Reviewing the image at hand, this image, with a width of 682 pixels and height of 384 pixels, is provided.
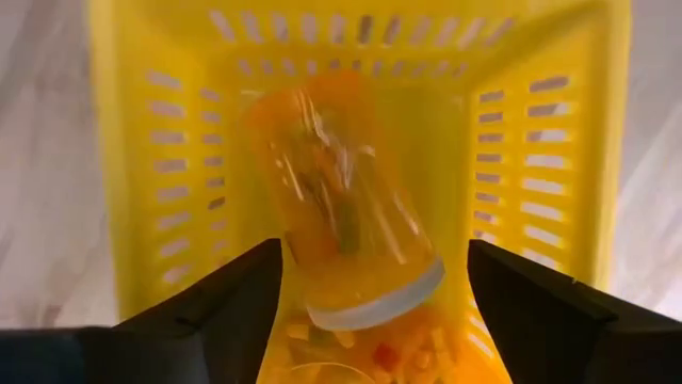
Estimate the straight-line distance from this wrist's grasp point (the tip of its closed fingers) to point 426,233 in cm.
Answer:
3.4

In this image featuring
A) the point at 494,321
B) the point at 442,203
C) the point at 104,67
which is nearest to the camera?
the point at 104,67

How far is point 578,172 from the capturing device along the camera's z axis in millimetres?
91

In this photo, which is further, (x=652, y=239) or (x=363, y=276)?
(x=652, y=239)

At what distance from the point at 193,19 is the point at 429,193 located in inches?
3.75

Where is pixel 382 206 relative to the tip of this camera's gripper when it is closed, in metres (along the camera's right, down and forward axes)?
(0.001, -0.014, 0.003)

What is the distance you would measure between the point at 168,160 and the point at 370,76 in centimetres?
7.0

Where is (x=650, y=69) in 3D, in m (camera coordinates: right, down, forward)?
(0.120, -0.049, 0.136)

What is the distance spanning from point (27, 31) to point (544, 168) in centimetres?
17.3

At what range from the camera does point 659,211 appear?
0.474 feet

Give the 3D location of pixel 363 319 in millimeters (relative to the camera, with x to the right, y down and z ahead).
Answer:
(5, 37, 100)

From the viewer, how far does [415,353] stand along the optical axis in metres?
0.128

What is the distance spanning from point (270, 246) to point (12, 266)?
10.6cm

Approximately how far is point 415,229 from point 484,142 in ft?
0.139

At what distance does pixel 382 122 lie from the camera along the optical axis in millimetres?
126

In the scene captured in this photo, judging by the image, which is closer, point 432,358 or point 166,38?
point 166,38

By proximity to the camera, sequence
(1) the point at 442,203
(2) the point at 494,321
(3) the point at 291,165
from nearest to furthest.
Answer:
1. (2) the point at 494,321
2. (3) the point at 291,165
3. (1) the point at 442,203

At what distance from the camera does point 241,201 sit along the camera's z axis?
4.93 inches

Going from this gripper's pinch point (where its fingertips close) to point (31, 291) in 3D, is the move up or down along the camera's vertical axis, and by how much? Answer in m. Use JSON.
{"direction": "down", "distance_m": 0.019}

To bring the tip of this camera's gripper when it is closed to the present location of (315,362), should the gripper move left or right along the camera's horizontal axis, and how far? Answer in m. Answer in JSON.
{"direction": "left", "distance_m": 0.022}

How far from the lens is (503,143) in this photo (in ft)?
0.375

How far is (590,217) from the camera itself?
90 millimetres

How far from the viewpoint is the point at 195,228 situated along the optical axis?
0.102 m

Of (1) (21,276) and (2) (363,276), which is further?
(1) (21,276)

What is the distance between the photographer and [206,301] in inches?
2.63

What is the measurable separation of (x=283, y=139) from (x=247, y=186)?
25mm

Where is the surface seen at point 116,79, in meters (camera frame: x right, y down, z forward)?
(-0.047, -0.023, 0.070)
